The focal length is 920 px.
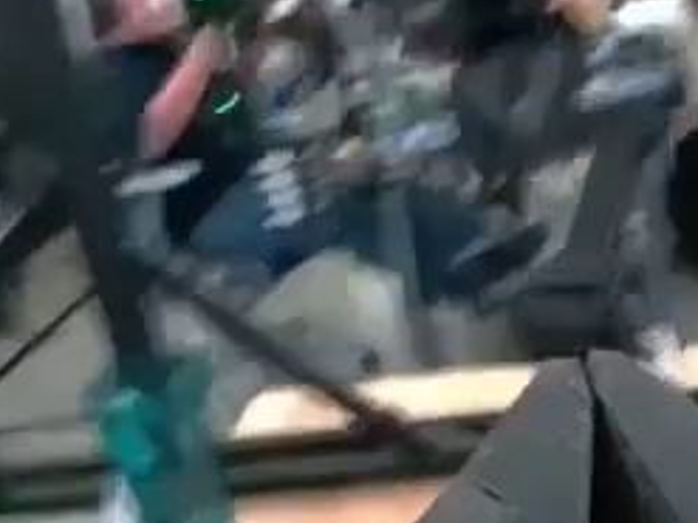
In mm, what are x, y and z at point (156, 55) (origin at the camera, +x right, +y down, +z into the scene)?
(-462, -511, 2348)

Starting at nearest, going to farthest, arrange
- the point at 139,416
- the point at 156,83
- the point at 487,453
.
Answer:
the point at 487,453
the point at 139,416
the point at 156,83

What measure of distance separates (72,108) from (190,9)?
1.726 metres

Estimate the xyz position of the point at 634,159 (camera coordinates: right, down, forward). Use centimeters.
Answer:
(24.5, -8.7, 75.7)

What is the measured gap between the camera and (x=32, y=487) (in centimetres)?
87.7

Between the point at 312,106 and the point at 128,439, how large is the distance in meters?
1.816

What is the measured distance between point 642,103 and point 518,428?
0.476m

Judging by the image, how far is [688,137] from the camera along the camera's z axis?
2.871 meters

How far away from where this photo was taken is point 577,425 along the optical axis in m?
0.082

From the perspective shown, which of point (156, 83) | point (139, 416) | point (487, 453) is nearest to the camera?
point (487, 453)

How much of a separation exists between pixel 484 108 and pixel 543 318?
0.259m

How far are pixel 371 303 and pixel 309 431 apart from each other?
2407 mm

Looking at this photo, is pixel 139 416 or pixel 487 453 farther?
pixel 139 416

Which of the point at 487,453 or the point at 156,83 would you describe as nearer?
the point at 487,453

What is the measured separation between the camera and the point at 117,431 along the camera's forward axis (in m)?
0.681

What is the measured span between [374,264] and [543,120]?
1.855m

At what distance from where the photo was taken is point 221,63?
230.3cm

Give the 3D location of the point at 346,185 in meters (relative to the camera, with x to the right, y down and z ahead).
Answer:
(0.003, -0.183, 2.219)

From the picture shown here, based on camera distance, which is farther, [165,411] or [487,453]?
[165,411]

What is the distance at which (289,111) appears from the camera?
7.822 feet

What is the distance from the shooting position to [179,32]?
233.3cm

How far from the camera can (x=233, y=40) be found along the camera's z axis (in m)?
2.330

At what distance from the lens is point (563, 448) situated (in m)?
0.077
